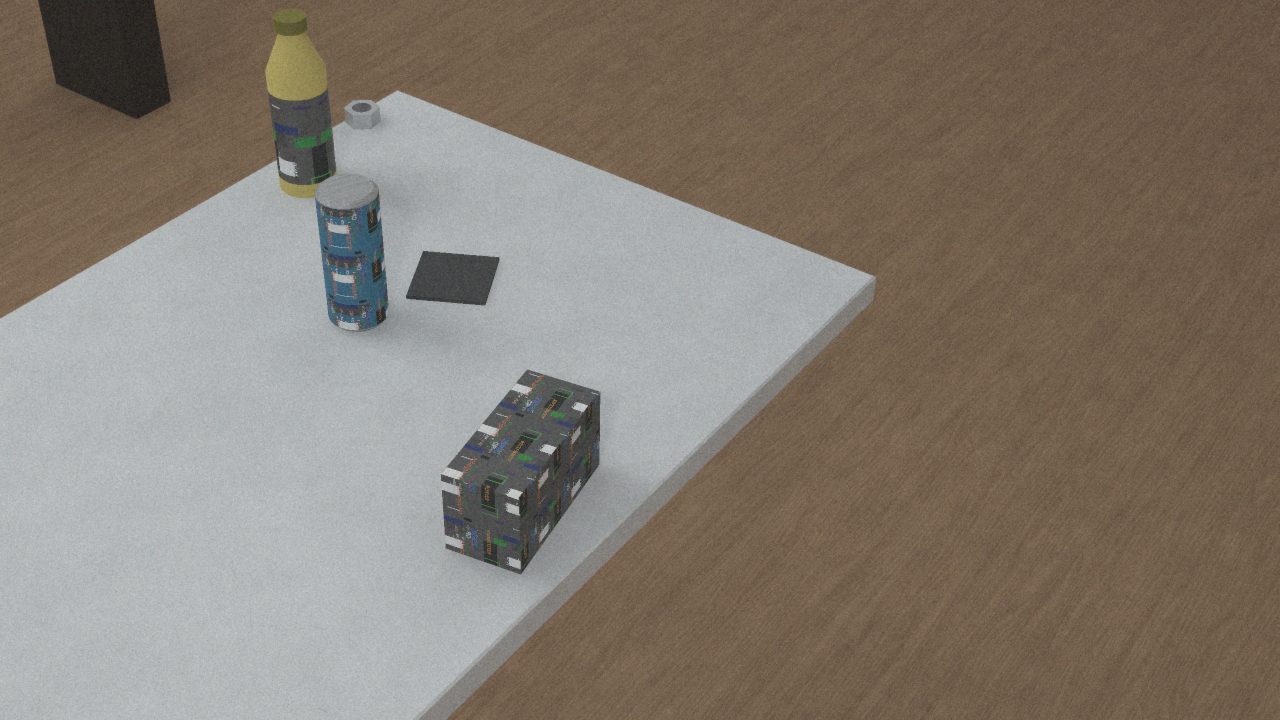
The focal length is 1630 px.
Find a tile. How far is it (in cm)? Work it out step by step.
Position in the image: (453, 278)
Edges: (414, 274), (492, 281)
Apparent size = √((492 − 414)² + (281 − 274)²) = 78 px
Real size ≈ 7.3 cm
Depth = focal length × real size / apparent size = 1630 × 7.3 / 78 = 152.6 cm
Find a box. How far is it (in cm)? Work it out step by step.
Position in the image: (521, 471)
Edges: (460, 553), (579, 385)
Apparent size = √((579 − 460)² + (553 − 385)²) = 206 px
Real size ≈ 15.7 cm
Depth = focal length × real size / apparent size = 1630 × 15.7 / 206 = 124.2 cm
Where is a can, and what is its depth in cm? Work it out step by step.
Position in the image: (352, 251)
Edges: (344, 174), (360, 331)
Apparent size = √((360 − 344)² + (331 − 174)²) = 158 px
Real size ≈ 14.0 cm
Depth = focal length × real size / apparent size = 1630 × 14.0 / 158 = 144.4 cm
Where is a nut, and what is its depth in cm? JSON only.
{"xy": [362, 114], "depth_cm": 169.6}
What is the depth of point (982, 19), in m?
3.702
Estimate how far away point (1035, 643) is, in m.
2.204
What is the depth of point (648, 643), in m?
2.187
